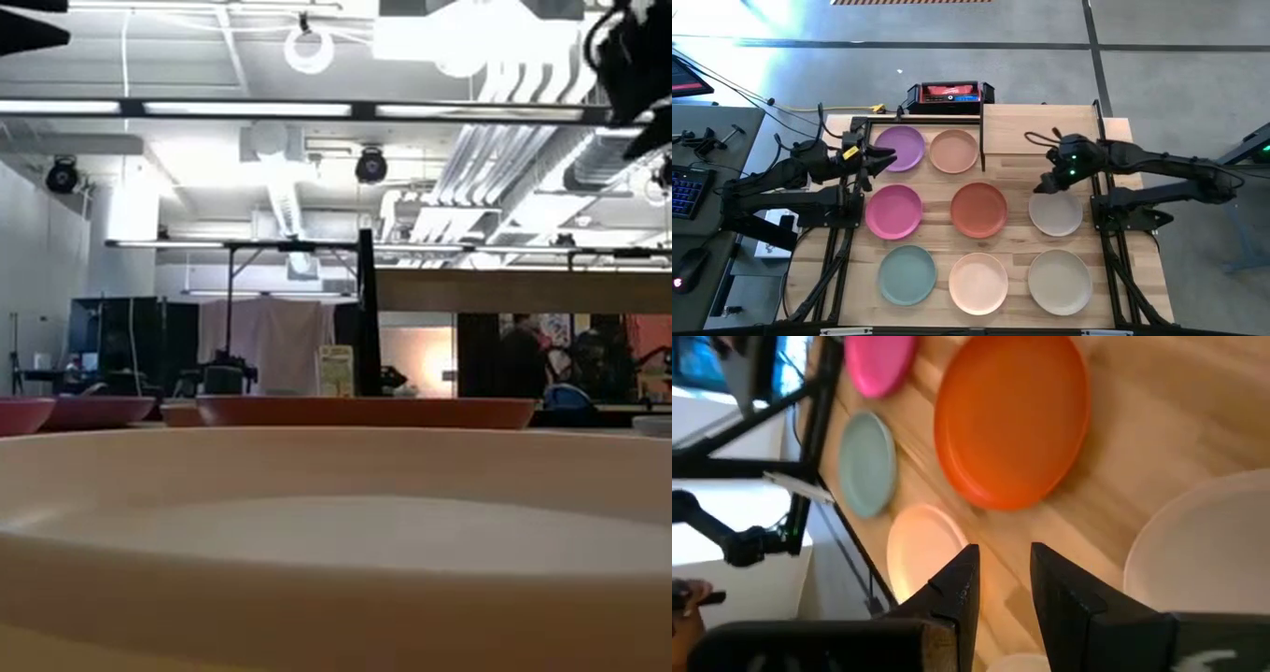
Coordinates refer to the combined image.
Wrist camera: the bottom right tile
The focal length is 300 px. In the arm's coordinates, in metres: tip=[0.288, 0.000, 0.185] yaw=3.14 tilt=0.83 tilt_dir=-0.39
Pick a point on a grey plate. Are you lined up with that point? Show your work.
Grey plate: pixel (1213, 551)
Where the gripper would land, going straight down: (1158, 516)
Gap right in the picture: about 0.037 m
Gap up in the picture: about -0.024 m
Picture right, in the arm's axes = (cos(yaw), sin(yaw)) = (cos(3.14), sin(3.14)) = (-1.000, 0.002)
Picture up, in the arm's axes = (-sin(yaw), cos(yaw)) = (-0.002, -1.000)
Move = gap right * picture right + gap up * picture up = 0.037 * (-1.000, 0.002) + (-0.024) * (-0.002, -1.000) = (-0.037, 0.024) m
New position = tip + move = (0.288, 0.000) + (-0.037, 0.024) = (0.251, 0.024) m
Distance to move = sqrt((-0.037)^2 + 0.024^2) = 0.044 m
Lined up (within 0.02 m)? 0.044 >= 0.02, so no
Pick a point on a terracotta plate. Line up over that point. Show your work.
Terracotta plate: pixel (1013, 420)
Where the gripper would land, going straight down: (1158, 516)
Gap right in the picture: about -0.139 m
Gap up in the picture: about 0.095 m
Picture right, in the arm's axes = (cos(yaw), sin(yaw)) = (cos(3.14), sin(3.14)) = (-1.000, 0.002)
Picture up, in the arm's axes = (-sin(yaw), cos(yaw)) = (-0.002, -1.000)
Move = gap right * picture right + gap up * picture up = -0.139 * (-1.000, 0.002) + 0.095 * (-0.002, -1.000) = (0.139, -0.095) m
New position = tip + move = (0.288, 0.000) + (0.139, -0.095) = (0.427, -0.095) m
Distance to move = sqrt(0.139^2 + (-0.095)^2) = 0.168 m
Lined up already (within 0.02 m)? 0.168 >= 0.02, so no
